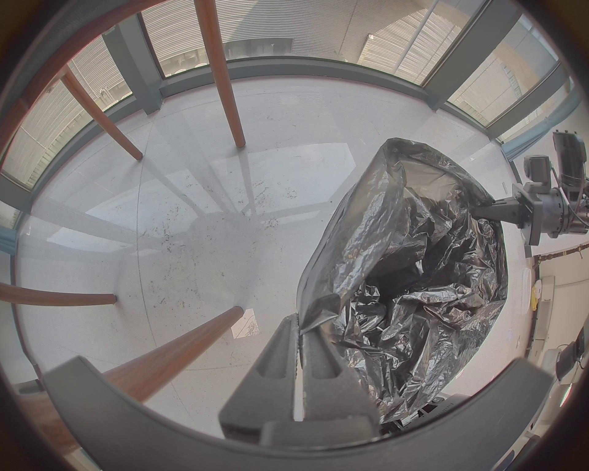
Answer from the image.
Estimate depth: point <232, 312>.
Around 26.3 cm.
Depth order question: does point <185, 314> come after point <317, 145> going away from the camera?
Nope.
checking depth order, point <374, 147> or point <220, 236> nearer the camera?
Point <220, 236>.
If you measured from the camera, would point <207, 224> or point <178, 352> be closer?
Point <178, 352>.
